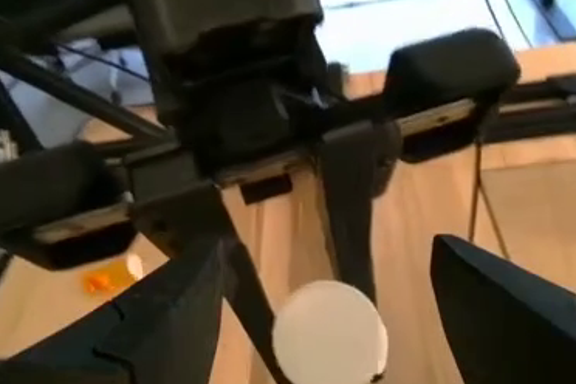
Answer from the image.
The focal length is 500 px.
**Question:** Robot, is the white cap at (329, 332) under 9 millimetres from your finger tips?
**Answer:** No.

